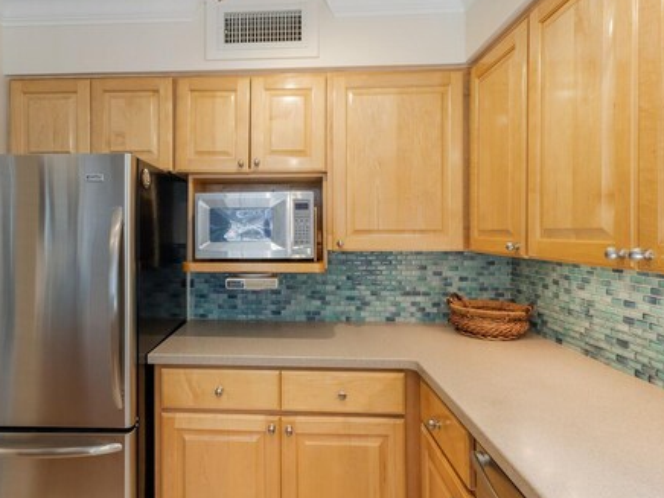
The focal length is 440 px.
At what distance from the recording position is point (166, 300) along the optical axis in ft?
5.82

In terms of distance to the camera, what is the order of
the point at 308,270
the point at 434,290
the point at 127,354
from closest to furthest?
1. the point at 127,354
2. the point at 308,270
3. the point at 434,290

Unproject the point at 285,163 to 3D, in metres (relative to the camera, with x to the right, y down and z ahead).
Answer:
(-0.21, -0.38, 1.91)

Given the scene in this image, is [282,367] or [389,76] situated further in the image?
[389,76]

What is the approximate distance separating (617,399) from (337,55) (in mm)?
1558

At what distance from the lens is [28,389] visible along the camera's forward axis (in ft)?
4.47

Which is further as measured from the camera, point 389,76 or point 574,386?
point 389,76

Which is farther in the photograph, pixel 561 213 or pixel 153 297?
pixel 153 297

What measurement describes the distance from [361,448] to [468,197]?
3.65 ft

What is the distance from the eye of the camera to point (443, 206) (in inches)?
77.8

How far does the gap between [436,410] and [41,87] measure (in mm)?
2077

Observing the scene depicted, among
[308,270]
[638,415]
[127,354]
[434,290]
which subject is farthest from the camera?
[434,290]

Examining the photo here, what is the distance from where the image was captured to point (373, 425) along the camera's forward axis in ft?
5.38

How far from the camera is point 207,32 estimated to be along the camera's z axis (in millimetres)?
1847

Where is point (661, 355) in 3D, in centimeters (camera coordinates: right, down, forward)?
(91, 30, 139)

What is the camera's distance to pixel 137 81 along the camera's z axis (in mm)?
1851

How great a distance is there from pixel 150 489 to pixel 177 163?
1.31 meters

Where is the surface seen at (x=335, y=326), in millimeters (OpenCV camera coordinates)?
(5, 363, 2092)

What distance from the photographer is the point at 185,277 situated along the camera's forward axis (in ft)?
6.77

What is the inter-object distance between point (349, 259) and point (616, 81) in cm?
130

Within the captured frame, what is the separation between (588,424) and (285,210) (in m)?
1.16

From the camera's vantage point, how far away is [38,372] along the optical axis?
136 centimetres

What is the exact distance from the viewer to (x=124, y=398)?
4.64ft
